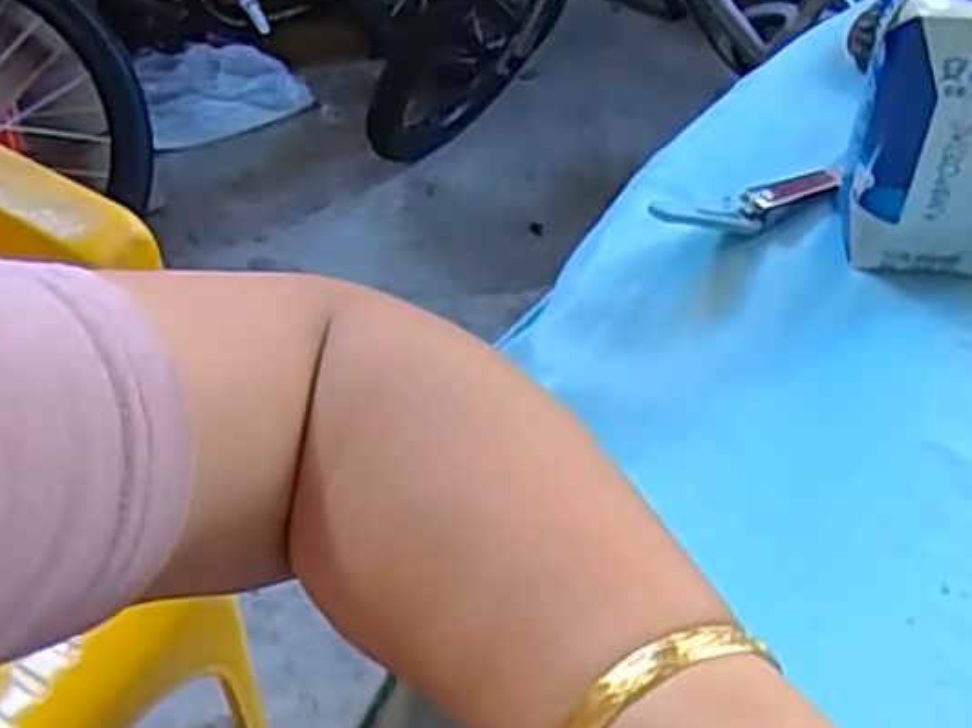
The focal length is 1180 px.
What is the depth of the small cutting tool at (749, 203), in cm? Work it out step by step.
Opposite edges: (650, 214), (840, 176)
Real span across the line of sight ~ 6.9 cm
Apparent span = sqrt((840 - 650)**2 + (214 - 176)**2) = 194 px
Distance from the camera = focal length * real span / apparent span = 1180 * 6.9 / 194 = 42.0 cm
